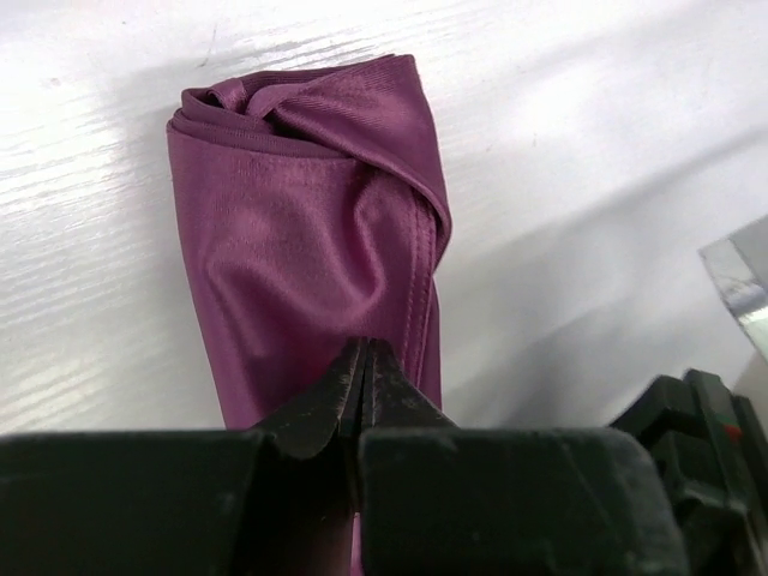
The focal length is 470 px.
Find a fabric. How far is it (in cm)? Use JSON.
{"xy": [307, 173], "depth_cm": 12.9}
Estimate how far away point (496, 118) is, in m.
0.168
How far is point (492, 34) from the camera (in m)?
0.157
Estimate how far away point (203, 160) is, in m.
0.122
